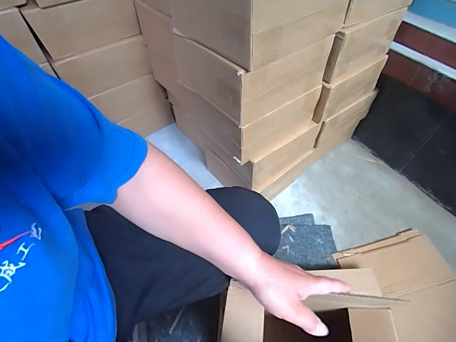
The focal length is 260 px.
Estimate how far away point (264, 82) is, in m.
0.506
